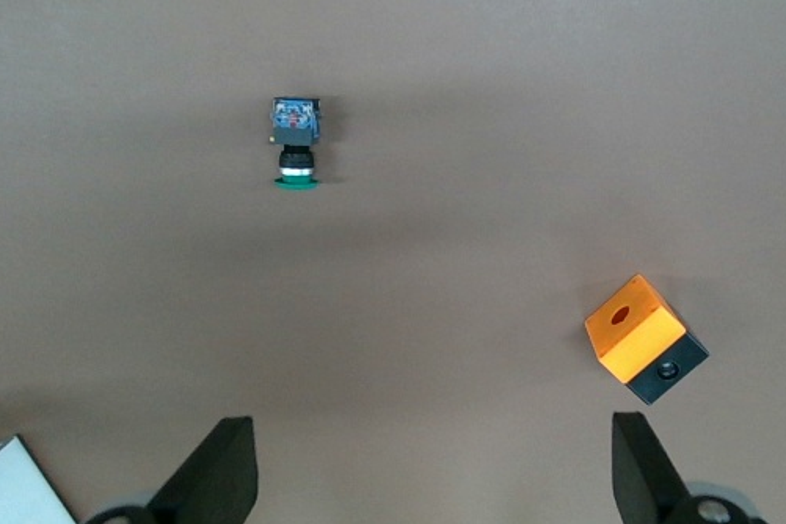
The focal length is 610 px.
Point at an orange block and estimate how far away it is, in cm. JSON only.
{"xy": [644, 338], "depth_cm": 50.7}
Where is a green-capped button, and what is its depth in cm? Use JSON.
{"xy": [294, 143], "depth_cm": 51.3}
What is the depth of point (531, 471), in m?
0.632
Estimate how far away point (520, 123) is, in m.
0.534
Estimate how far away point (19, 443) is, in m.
0.613
